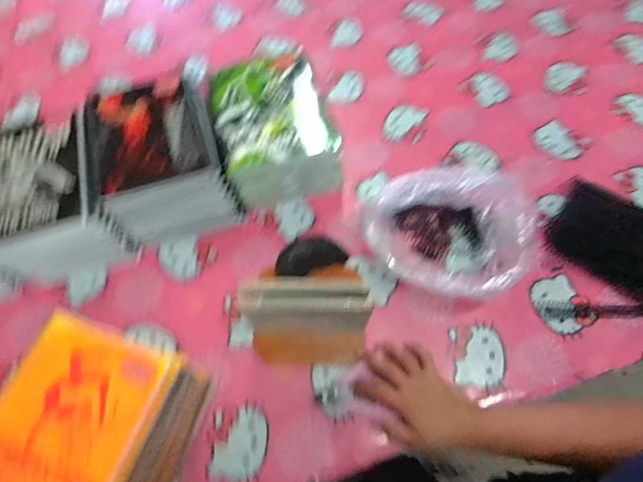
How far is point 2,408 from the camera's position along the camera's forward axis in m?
0.381

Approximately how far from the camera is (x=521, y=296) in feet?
1.762

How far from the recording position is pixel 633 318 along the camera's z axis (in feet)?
1.680

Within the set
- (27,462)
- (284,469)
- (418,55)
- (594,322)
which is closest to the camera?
(27,462)

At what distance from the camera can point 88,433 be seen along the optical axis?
372mm

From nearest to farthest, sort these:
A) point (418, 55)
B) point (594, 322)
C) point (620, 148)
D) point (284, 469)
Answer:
point (284, 469) → point (594, 322) → point (620, 148) → point (418, 55)

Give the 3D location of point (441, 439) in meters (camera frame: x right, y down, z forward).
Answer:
(0.139, 0.230, 0.445)

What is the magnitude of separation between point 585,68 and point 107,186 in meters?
0.812

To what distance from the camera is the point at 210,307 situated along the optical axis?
0.539 meters

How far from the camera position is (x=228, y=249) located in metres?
0.578

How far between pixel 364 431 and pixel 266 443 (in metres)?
0.121

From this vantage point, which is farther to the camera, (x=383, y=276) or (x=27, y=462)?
(x=383, y=276)

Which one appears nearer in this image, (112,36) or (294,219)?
(294,219)

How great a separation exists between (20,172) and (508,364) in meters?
0.686

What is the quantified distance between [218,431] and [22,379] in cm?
21.8

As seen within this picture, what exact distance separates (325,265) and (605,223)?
0.402m

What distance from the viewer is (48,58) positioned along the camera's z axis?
791 mm

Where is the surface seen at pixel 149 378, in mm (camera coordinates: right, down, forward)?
(-175, 141, 392)

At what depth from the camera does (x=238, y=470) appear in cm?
45.6

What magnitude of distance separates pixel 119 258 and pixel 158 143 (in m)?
0.172

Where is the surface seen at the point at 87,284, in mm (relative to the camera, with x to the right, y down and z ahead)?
(-334, 62, 549)

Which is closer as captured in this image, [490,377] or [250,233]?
[490,377]

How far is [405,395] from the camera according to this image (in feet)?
1.529
